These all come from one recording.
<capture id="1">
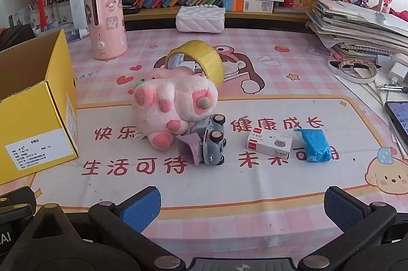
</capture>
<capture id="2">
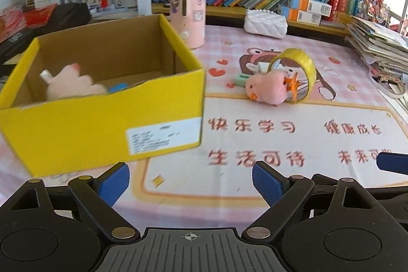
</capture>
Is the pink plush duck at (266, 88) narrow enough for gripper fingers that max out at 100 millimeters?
Yes

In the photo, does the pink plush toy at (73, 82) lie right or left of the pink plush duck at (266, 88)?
Left

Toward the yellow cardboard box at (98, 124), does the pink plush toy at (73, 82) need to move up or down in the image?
Down

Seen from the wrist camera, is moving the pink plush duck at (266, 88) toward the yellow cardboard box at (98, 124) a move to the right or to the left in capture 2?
Left

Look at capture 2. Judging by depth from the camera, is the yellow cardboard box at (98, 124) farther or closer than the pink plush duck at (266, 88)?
Closer

